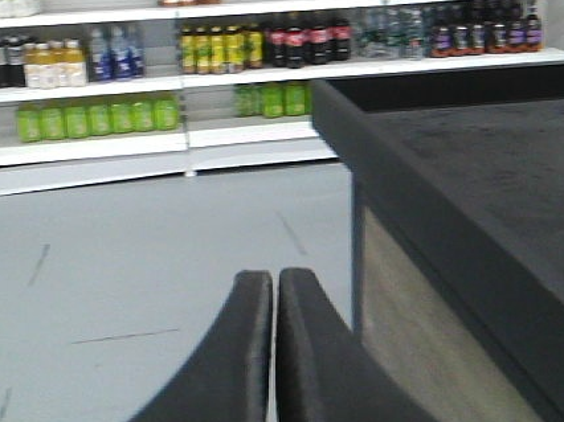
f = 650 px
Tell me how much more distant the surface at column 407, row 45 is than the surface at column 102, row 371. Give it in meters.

Depth-wise, the surface at column 407, row 45 exceeds the surface at column 102, row 371 by 1.32 m.

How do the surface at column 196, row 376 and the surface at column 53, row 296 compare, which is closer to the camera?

The nearer to the camera, of the surface at column 196, row 376 and the surface at column 53, row 296, is the surface at column 196, row 376.

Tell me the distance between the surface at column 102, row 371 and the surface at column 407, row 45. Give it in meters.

The straight-line distance between the surface at column 102, row 371 and the surface at column 407, row 45 is 2.02 m.

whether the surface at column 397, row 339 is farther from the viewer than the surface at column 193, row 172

No

